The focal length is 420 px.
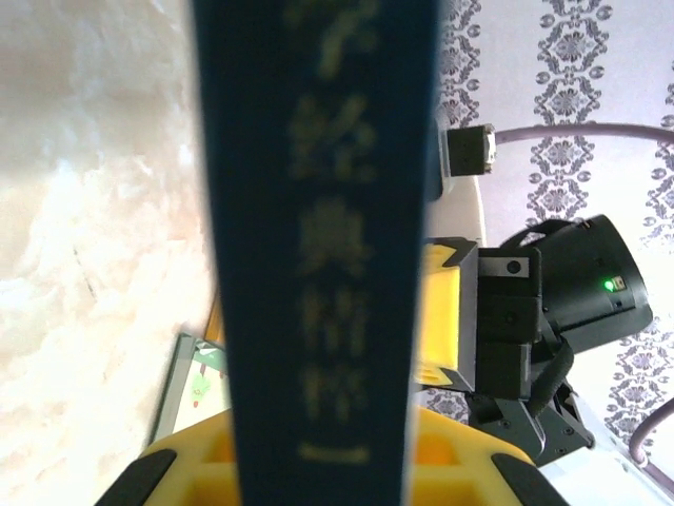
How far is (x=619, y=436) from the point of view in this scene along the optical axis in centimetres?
63.2

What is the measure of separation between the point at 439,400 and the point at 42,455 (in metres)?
0.586

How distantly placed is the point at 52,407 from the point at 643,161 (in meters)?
0.611

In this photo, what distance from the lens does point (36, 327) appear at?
21.3cm

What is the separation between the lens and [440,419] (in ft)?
0.246

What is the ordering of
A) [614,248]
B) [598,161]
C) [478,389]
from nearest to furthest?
[478,389]
[614,248]
[598,161]

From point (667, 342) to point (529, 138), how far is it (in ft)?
1.133

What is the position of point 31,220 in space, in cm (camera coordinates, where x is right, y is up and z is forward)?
(-15.4, 1.8, 21.0)

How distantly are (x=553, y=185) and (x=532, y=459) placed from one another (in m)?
0.370

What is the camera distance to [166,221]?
12.33 inches

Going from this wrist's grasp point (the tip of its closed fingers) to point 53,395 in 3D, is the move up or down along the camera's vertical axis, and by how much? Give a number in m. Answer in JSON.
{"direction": "down", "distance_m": 0.042}

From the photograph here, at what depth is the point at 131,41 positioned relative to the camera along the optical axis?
27.4 cm

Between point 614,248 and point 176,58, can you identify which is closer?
point 614,248

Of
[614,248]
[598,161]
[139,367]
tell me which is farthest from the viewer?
[598,161]

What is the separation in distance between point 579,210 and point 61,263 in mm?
552

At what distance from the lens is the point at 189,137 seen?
0.337m

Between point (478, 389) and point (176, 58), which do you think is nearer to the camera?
point (478, 389)

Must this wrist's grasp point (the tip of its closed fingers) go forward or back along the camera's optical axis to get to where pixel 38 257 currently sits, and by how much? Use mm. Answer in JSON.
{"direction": "forward", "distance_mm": 121}

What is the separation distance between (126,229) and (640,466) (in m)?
0.407

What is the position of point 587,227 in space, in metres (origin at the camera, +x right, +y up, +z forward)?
(0.151, 0.017, 0.241)

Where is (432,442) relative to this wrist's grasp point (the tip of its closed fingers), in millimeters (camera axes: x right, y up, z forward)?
(16, 3, -25)

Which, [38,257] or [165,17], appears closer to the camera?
[38,257]

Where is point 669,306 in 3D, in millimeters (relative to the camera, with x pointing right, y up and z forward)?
(441, -64, 532)

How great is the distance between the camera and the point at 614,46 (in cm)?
44.7

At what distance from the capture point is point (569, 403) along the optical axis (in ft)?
0.948

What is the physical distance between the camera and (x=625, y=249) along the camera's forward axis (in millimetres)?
226

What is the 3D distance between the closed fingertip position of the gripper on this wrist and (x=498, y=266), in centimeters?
12.6
